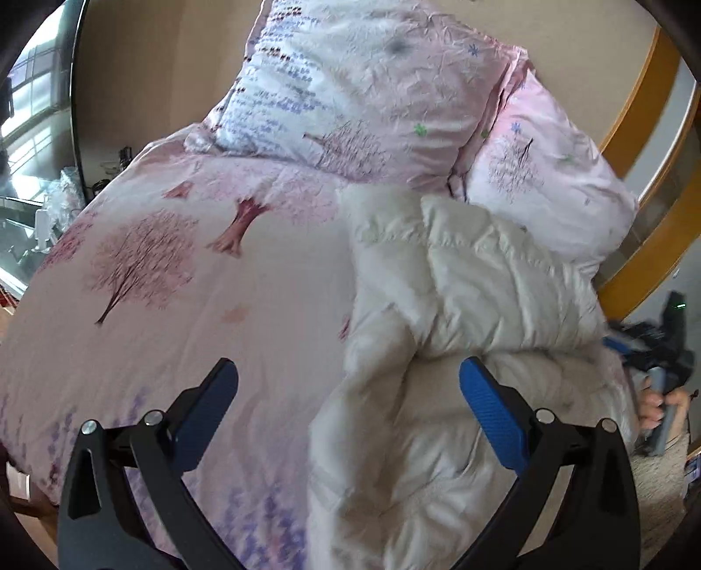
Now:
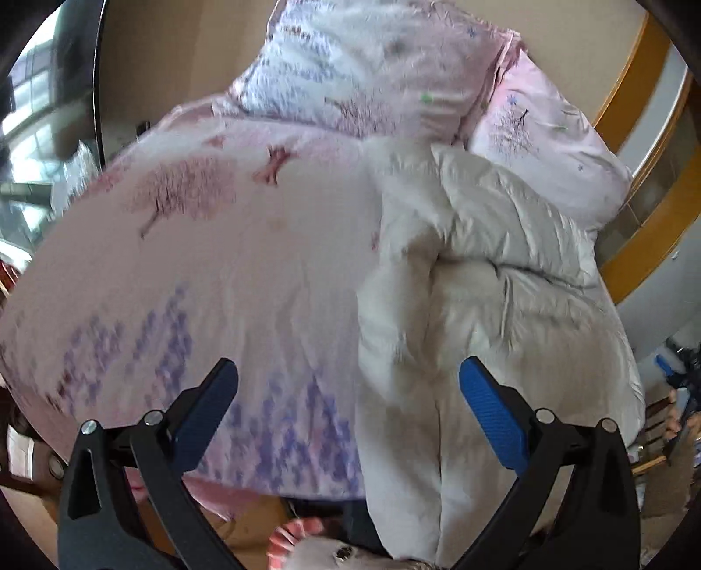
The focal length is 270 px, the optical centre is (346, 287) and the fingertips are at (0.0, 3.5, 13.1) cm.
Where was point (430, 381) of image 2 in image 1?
[381, 514]
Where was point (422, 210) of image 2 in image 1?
[400, 302]
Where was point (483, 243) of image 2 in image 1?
[470, 337]
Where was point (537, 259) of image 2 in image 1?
[532, 340]
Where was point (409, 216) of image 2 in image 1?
[383, 312]
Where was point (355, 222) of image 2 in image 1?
[325, 301]
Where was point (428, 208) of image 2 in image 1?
[407, 300]
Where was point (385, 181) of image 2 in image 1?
[361, 256]
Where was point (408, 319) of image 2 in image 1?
[359, 470]
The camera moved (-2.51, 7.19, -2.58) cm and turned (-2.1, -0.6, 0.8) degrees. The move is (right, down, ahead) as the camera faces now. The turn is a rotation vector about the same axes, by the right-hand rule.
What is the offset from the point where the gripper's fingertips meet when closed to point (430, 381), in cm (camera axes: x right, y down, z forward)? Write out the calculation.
Same point in image 1: (381, 514)
Lens distortion: too large to triangulate
Depth by eye ≈ 14.0 cm
Right of the camera ≈ 4.7 cm
Down from the camera ≈ 5.3 cm
From the fingertips = (right, down, depth) − fingertips = (4.7, 5.3, 14.0) − (0.0, 3.5, 13.1) = (4.7, 1.8, 0.9) cm
Would the fingertips close on that exact spot? no
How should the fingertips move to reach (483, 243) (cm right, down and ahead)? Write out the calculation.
Same point in image 1: (470, 337)
Lens distortion: too large to triangulate
Depth by eye ≈ 23.4 cm
Right of the camera ≈ 13.3 cm
Down from the camera ≈ -4.2 cm
From the fingertips = (right, down, depth) − fingertips = (13.3, -4.2, 23.4) − (0.0, 3.5, 13.1) = (13.3, -7.7, 10.3) cm
Would the fingertips close on that exact spot? no
